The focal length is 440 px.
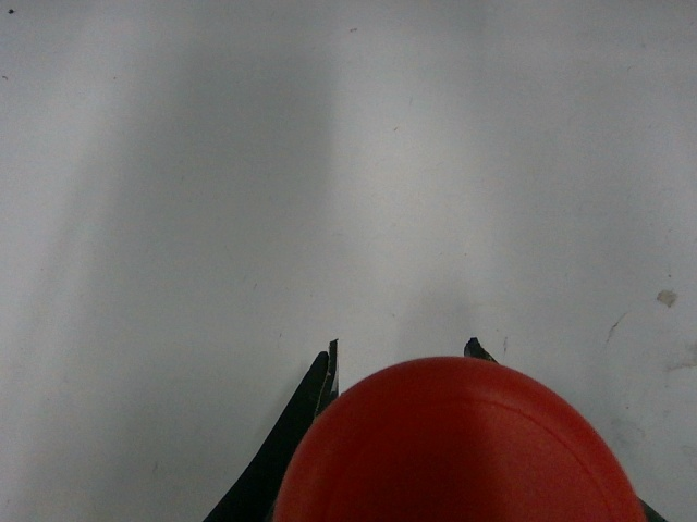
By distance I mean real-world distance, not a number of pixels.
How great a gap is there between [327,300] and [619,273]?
85mm

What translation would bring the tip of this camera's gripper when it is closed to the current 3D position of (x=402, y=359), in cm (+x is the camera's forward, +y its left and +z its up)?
(0.8, -0.2, 0.0)

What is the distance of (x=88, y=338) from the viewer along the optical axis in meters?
0.119

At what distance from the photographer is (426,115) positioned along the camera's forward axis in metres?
0.148

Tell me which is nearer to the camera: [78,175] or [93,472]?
[93,472]

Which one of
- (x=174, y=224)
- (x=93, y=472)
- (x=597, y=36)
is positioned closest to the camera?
(x=93, y=472)

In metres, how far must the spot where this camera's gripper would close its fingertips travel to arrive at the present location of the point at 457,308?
0.031

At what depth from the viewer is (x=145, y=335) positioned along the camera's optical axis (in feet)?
0.393

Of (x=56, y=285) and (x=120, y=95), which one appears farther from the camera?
(x=120, y=95)

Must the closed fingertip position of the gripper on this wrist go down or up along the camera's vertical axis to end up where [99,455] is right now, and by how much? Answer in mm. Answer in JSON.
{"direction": "down", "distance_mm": 24}

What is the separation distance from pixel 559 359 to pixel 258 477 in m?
0.086

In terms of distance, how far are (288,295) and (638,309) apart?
0.324 ft

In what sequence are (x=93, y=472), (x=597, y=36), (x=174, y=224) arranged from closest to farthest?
(x=93, y=472), (x=174, y=224), (x=597, y=36)

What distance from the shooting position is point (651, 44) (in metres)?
0.160

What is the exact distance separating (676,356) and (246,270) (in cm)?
12.1

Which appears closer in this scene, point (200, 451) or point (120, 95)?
point (200, 451)

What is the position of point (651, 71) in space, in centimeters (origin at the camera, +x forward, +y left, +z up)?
(15.6, -10.4, 7.1)

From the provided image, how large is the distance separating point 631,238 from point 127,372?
0.149m

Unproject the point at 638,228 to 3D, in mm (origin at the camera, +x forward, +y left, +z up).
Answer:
(134, -85, 13)

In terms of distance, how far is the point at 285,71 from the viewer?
153 millimetres

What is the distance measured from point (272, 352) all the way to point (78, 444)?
0.172 feet

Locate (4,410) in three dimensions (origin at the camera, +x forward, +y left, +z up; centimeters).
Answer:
(10.8, 8.7, -3.5)

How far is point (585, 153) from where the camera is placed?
14.4cm

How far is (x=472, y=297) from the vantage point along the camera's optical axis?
124 mm

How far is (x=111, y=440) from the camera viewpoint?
109 millimetres

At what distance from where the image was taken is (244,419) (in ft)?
0.366

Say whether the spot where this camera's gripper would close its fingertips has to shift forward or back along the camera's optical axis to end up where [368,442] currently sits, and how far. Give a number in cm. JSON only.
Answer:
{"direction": "back", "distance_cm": 4.1}
